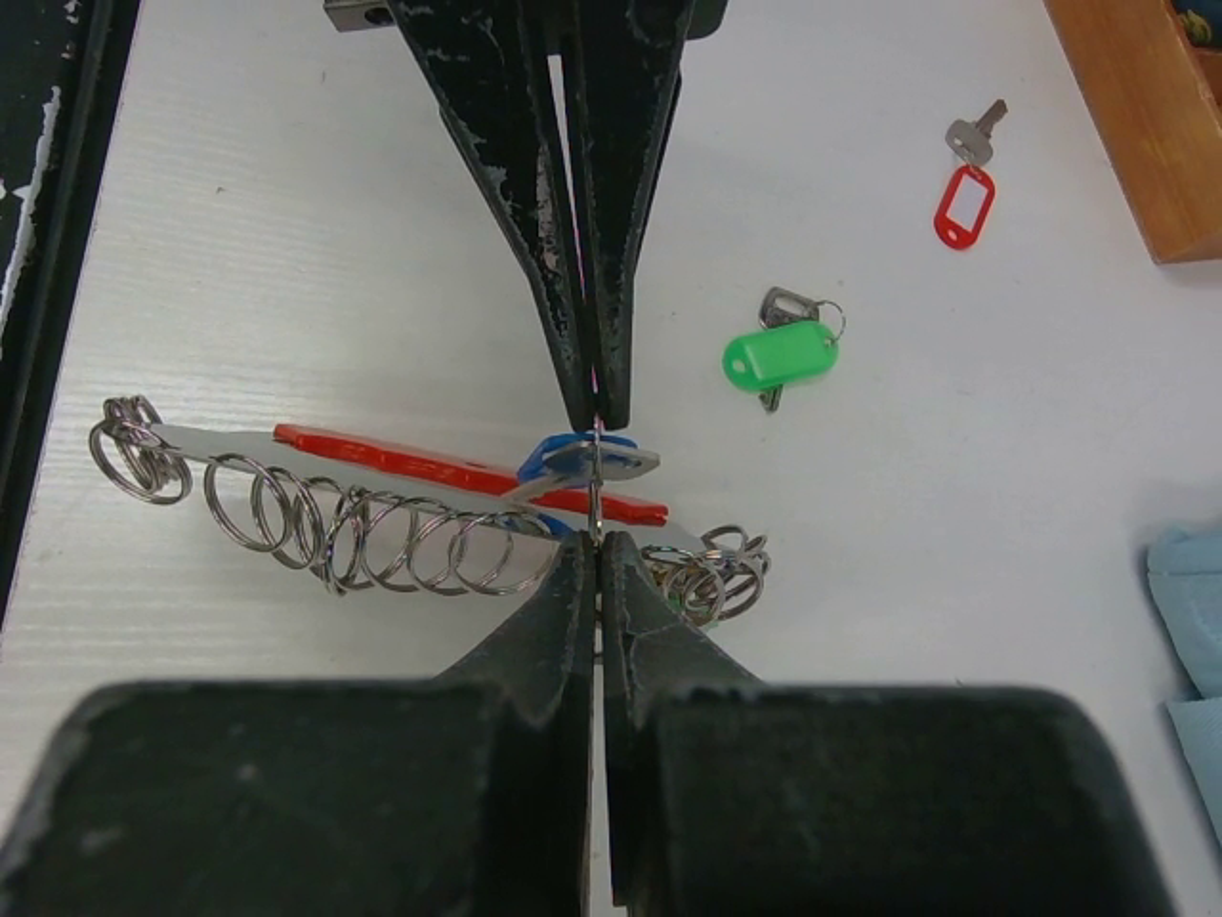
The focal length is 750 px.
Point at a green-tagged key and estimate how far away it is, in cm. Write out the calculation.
Location: (760, 362)
Edges: (772, 329), (788, 382)
Apparent span = sqrt((788 - 772)^2 + (382 - 329)^2) = 55 px
Actual span: about 2.1 cm
Depth = focal length * actual span / apparent span = 750 * 2.1 / 55 = 28.6 cm
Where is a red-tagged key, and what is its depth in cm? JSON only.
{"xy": [969, 195], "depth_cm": 34.4}
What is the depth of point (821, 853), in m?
0.030
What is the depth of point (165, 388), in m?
0.217
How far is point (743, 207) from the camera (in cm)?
30.2
